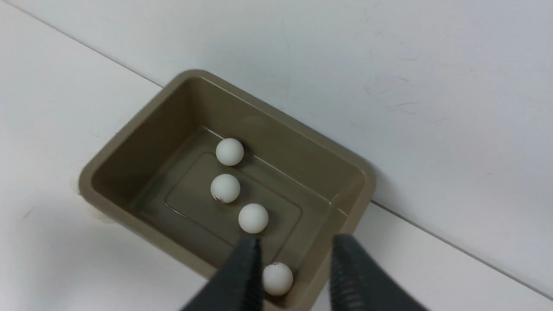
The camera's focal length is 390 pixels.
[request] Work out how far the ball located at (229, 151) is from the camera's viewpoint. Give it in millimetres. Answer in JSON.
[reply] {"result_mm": 553}
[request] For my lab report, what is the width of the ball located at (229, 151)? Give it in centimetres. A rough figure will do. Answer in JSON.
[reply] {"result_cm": 4}
